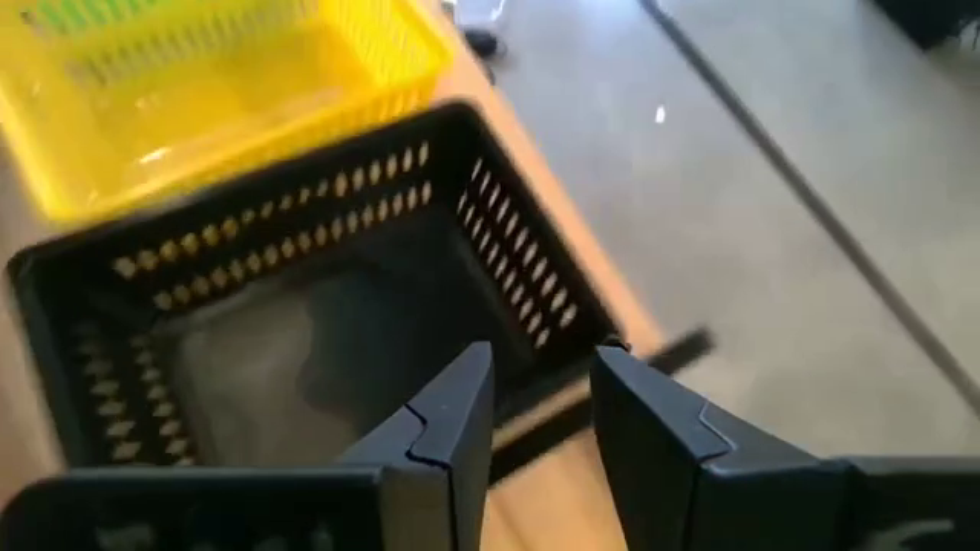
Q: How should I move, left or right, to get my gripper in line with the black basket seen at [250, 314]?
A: Hmm, left.
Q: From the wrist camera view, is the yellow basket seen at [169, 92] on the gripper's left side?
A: Yes
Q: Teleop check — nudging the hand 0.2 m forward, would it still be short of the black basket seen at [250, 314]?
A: No
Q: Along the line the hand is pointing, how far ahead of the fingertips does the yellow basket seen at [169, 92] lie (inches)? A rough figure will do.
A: 7 in from the fingertips.
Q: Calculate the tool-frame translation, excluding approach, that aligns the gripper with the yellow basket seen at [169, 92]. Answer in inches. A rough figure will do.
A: Move the gripper 7 in to the left and 2 in up.
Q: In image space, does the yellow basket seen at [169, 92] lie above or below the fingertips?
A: In the shot, the yellow basket seen at [169, 92] is above the fingertips.
